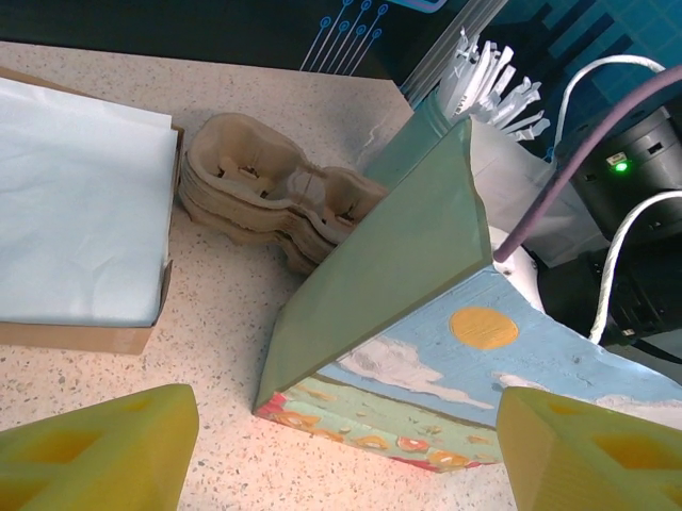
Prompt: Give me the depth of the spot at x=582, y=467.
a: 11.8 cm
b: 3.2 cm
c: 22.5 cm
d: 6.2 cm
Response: d

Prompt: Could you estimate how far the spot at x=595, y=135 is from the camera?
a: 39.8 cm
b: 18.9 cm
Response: b

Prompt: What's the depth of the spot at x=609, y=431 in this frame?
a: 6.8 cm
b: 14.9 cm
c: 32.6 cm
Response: a

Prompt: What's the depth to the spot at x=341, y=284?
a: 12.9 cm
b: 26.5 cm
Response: b

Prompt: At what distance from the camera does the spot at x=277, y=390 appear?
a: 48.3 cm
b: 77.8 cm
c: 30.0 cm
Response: c

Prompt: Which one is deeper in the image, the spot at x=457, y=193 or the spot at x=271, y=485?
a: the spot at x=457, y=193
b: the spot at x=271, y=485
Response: b

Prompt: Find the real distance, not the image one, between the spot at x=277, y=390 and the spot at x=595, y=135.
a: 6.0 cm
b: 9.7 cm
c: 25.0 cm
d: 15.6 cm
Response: c

